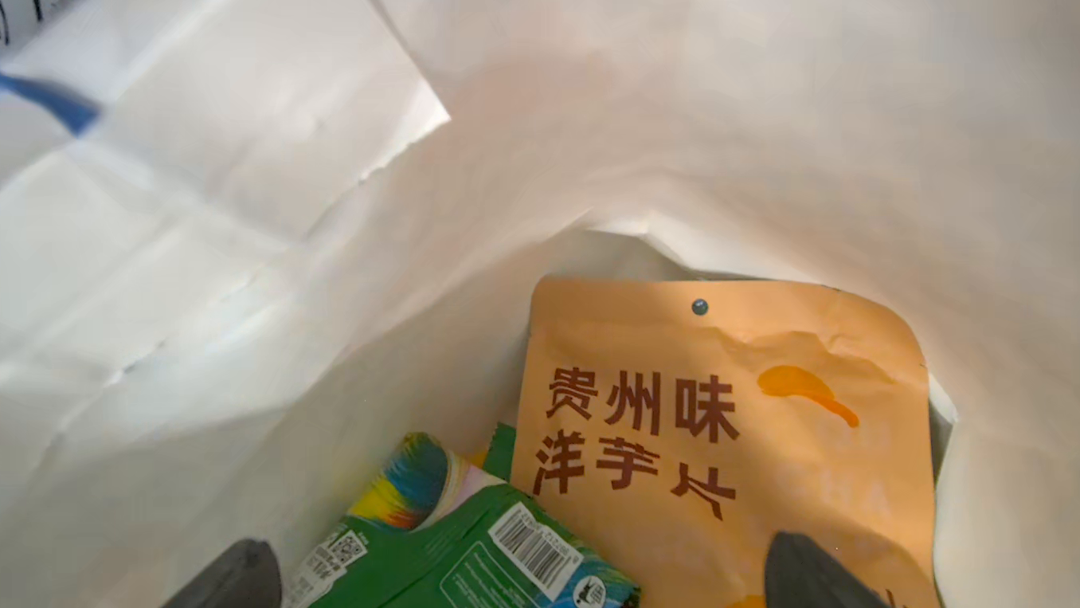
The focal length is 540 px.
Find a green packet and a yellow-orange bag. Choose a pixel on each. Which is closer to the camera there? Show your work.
Green packet: at (448, 607), depth ≈ 18.3 cm
Yellow-orange bag: at (724, 411), depth ≈ 22.0 cm
Compare the depths: 18.3 < 22.0
Answer: green packet
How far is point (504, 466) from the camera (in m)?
0.23
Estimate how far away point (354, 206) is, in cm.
11.1
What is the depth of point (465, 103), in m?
0.11
